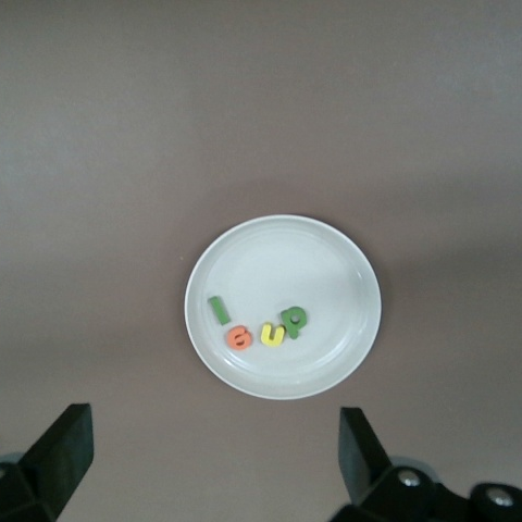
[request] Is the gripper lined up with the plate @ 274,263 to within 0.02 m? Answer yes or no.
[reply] no
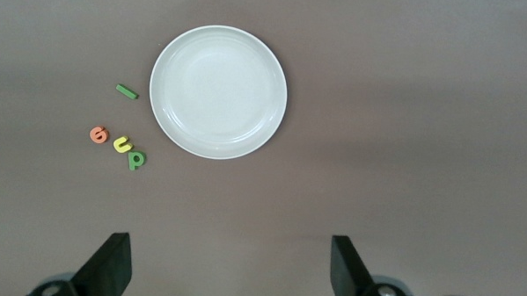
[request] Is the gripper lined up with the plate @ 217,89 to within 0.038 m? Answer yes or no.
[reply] no
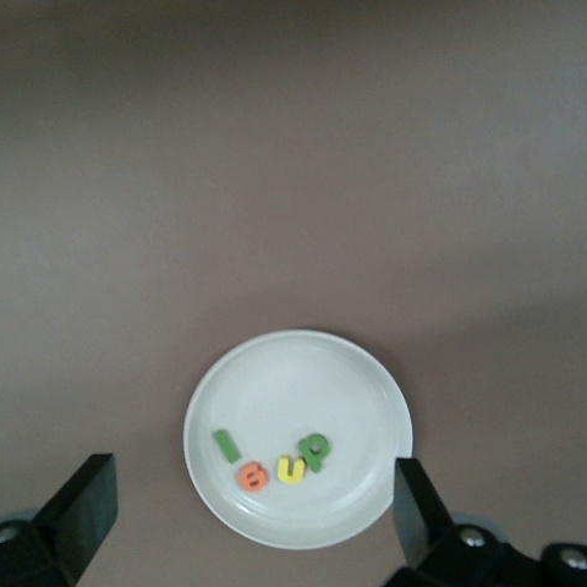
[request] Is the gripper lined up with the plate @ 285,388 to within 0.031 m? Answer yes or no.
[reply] no
